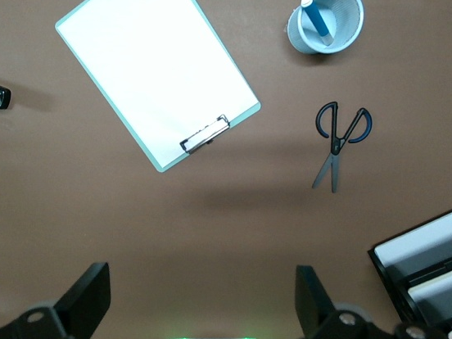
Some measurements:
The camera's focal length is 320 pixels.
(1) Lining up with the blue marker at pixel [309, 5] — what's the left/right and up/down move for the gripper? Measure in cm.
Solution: Right: 12.1 cm, then up: 22.8 cm
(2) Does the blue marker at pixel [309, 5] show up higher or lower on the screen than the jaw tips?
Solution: Higher
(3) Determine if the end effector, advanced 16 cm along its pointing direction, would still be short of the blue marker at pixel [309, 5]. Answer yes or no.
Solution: Yes
